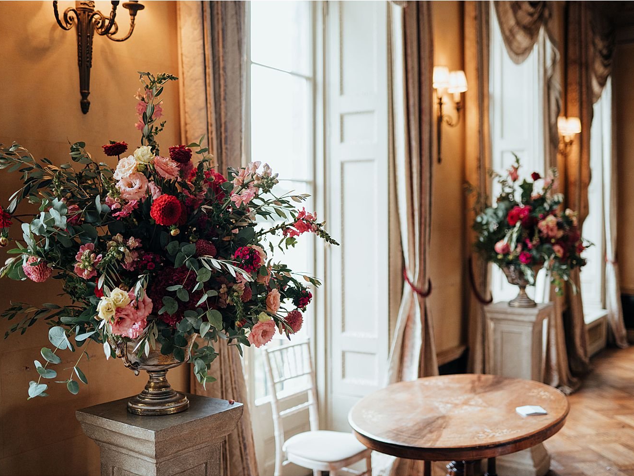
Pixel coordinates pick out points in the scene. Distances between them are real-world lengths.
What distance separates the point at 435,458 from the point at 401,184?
2026 millimetres

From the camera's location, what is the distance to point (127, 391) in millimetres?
2441

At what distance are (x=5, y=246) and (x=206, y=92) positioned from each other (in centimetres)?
101

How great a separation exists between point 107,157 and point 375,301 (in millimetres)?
2167

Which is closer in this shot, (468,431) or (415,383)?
(468,431)

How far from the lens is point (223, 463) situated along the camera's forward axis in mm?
2618

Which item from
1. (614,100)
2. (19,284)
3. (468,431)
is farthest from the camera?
(614,100)

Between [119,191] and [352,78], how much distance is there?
8.72ft

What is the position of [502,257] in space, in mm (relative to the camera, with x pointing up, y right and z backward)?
(-140, 1355, -4561)

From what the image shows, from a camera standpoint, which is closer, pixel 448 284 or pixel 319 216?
pixel 319 216

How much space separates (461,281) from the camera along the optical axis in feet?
16.7

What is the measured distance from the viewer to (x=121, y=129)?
2429 mm

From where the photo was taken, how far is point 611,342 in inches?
330

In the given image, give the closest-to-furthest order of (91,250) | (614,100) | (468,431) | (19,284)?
(91,250), (19,284), (468,431), (614,100)

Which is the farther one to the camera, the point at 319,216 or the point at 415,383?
the point at 319,216

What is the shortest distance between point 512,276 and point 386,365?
1305 mm

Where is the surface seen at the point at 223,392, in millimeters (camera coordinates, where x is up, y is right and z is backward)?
(-649, -393, -2630)

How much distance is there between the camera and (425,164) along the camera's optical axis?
4105mm

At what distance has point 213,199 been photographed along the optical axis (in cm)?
181

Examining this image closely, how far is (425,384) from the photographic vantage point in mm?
3271

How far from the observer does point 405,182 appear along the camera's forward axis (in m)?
3.99

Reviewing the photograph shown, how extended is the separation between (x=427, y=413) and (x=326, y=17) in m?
2.63

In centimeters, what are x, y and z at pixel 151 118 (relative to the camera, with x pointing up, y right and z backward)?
(35, -49, -185)
